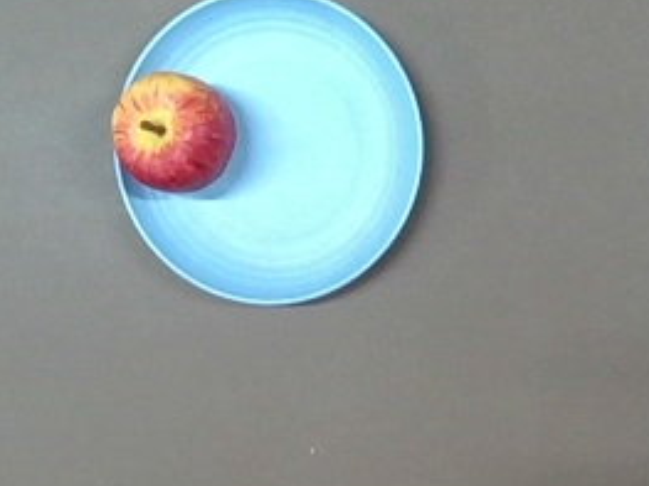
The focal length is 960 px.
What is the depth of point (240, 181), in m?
0.632
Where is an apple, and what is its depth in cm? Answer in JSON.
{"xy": [173, 124], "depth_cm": 57.5}
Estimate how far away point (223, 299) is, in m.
0.651
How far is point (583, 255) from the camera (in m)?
0.636
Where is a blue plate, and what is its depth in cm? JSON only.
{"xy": [317, 196], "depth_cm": 63.1}
